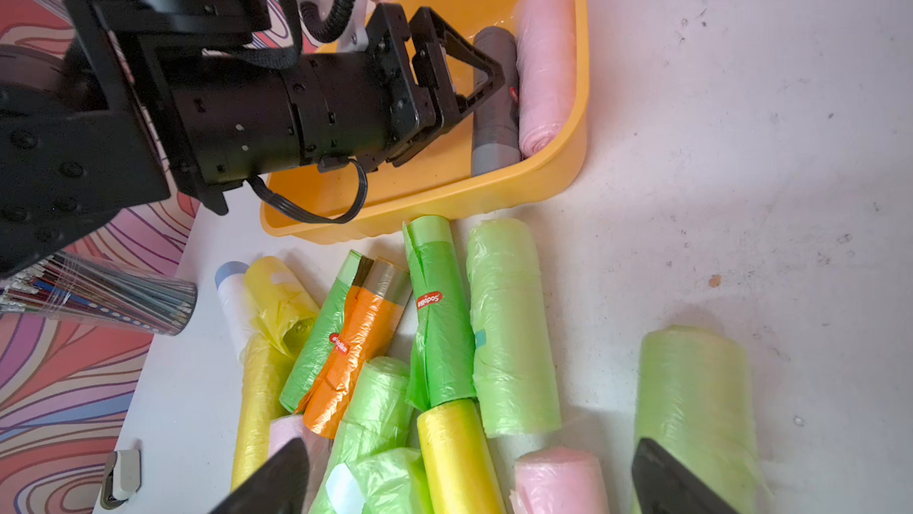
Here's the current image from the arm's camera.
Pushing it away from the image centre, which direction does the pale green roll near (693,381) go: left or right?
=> right
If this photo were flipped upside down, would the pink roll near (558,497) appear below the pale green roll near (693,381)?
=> no
